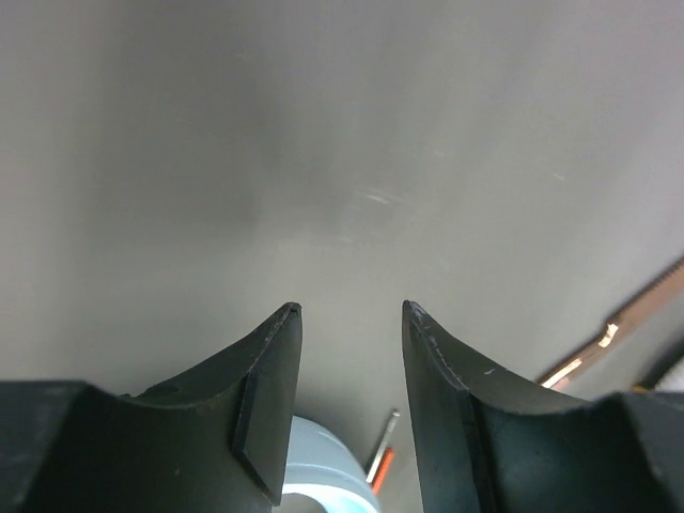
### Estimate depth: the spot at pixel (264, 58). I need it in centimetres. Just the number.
14.0

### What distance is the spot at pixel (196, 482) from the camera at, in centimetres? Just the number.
6.0

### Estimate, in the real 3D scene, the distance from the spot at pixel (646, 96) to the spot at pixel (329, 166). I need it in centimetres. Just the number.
14.6

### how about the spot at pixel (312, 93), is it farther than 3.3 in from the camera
Yes

